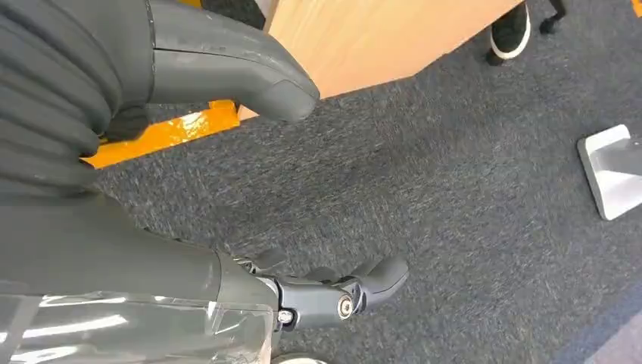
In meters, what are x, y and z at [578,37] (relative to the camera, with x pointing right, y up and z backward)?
(1.041, 0.595, -1.312)

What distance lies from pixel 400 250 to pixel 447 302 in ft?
0.723

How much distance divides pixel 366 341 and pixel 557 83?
1.176 meters

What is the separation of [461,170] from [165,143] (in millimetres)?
866

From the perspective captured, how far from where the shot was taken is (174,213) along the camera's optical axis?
77.8cm

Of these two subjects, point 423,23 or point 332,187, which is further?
point 332,187

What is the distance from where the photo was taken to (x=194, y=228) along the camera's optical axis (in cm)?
78.8

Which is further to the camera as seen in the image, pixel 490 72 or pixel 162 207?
pixel 490 72

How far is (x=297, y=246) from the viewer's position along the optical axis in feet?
2.827

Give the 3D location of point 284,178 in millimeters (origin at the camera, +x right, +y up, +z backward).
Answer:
(-99, 16, -872)

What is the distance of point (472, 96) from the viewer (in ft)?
3.582

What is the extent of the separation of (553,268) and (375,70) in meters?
0.931

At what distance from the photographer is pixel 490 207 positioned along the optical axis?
1.069m

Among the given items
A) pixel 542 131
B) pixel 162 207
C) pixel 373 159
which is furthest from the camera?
pixel 542 131

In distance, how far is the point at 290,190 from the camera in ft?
2.868

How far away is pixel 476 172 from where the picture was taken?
3.493 feet

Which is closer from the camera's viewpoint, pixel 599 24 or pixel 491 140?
pixel 491 140

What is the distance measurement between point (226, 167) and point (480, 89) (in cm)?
87.3

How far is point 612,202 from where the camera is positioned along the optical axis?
1218 mm

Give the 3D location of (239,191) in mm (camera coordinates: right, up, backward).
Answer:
(-208, -18, -833)

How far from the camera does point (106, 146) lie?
2.426ft

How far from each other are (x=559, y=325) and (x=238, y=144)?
3.971ft

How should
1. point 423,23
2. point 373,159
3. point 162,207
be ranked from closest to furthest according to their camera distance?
1. point 423,23
2. point 162,207
3. point 373,159
